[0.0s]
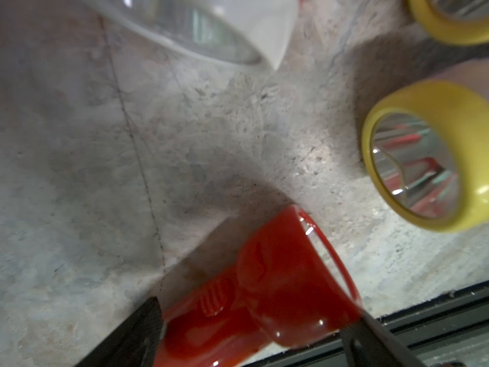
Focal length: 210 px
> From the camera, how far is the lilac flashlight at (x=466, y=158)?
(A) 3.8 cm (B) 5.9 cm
B
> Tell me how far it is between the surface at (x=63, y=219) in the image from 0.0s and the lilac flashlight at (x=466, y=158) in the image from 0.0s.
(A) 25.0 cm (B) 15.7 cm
B
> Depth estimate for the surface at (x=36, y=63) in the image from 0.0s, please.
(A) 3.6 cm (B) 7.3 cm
B
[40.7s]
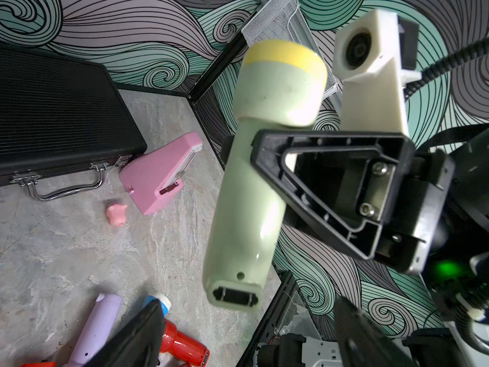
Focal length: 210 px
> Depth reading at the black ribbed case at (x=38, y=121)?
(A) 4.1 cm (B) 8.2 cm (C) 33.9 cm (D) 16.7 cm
C
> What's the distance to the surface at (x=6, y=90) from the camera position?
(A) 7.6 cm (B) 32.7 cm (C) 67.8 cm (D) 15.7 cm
B
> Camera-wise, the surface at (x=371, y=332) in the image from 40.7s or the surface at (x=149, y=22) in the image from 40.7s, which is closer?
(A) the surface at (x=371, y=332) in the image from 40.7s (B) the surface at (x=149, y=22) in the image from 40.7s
A
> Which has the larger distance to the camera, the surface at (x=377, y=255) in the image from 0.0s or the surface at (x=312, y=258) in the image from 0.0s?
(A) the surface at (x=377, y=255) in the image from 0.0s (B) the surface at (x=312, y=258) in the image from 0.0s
A
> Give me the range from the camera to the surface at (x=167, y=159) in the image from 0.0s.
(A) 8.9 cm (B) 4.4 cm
A
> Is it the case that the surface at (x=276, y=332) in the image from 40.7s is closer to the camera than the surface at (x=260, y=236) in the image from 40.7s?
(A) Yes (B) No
B
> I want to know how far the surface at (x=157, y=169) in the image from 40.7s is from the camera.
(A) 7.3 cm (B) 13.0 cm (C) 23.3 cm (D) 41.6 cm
D
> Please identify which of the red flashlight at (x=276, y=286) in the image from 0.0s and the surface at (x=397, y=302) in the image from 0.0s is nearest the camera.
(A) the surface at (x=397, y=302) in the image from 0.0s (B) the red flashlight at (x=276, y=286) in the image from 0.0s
B
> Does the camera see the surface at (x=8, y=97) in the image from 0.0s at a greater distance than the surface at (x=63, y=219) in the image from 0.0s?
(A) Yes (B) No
B
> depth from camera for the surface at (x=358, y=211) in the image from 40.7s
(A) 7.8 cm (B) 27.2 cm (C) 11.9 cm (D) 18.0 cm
C
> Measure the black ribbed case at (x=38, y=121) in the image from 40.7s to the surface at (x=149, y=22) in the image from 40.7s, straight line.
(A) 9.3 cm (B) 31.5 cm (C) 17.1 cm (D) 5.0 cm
B
